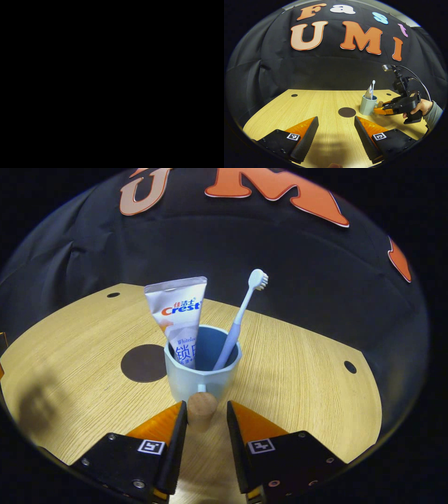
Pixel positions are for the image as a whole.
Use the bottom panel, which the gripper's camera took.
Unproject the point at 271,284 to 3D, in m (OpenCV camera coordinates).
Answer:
(0.134, -0.159, 0.378)

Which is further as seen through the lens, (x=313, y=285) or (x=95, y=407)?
(x=313, y=285)

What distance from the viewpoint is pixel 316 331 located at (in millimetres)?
413

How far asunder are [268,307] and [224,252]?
22.6 cm

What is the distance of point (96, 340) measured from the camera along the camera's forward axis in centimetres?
24.7

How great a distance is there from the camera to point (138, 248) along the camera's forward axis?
41.8 cm

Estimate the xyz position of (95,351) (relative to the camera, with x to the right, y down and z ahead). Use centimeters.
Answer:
(-25.9, 3.5, 21.9)

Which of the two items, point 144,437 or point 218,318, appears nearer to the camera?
point 144,437

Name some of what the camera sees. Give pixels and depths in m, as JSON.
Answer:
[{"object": "coaster", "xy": [142, 362], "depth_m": 0.229}]

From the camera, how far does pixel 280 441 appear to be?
63mm

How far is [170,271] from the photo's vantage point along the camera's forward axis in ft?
1.53

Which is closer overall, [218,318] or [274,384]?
[274,384]

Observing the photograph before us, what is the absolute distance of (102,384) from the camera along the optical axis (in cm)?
16.7

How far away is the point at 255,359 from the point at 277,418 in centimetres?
14.0

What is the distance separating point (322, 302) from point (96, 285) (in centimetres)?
95.9

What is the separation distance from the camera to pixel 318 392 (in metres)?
0.24

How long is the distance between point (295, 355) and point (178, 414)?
30.1 cm

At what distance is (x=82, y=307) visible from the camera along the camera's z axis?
1.157ft
